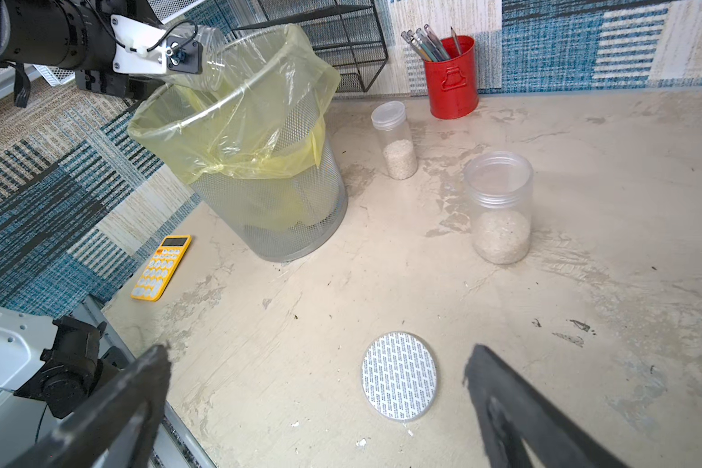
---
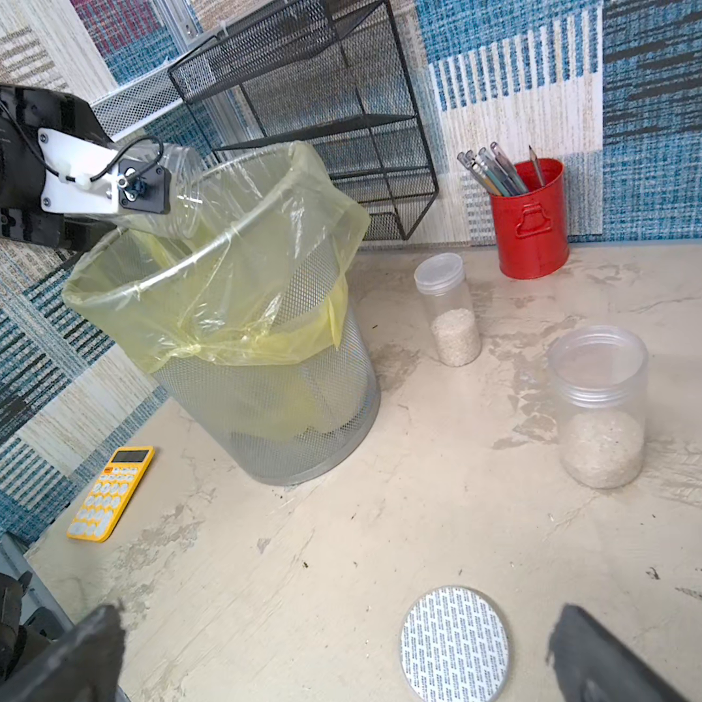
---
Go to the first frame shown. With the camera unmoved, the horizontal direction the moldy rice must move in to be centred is left.
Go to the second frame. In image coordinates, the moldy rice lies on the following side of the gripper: right.
